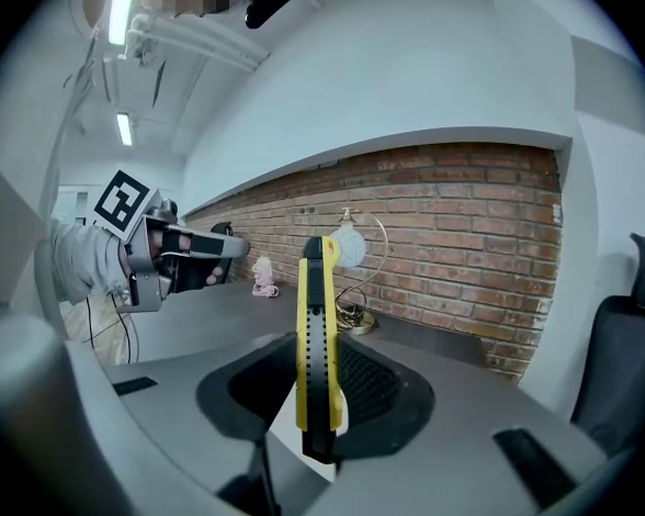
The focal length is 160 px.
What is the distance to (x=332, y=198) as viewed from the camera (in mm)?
771

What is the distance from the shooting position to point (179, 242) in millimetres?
149

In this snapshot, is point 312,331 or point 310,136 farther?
point 310,136

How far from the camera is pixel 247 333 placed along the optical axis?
465 millimetres

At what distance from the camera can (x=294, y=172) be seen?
3.030 ft

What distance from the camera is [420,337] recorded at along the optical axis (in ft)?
1.540

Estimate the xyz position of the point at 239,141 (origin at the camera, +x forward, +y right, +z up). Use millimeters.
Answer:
(1106, -686, 963)

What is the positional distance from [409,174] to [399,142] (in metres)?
0.127

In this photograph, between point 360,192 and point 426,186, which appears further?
point 360,192

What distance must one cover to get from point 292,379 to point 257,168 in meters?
1.132

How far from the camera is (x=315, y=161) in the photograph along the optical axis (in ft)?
2.352

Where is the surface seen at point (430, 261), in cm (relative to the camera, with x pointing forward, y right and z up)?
(53.5, 38.9, -1.6)

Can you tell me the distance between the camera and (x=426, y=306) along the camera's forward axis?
548mm

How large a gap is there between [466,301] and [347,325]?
427 mm

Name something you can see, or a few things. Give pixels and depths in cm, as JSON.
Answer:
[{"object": "knife", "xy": [315, 338], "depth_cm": 10.5}]

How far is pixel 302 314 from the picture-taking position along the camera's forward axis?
0.369ft

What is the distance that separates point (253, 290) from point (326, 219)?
1.690ft

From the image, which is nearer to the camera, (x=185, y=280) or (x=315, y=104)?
(x=185, y=280)
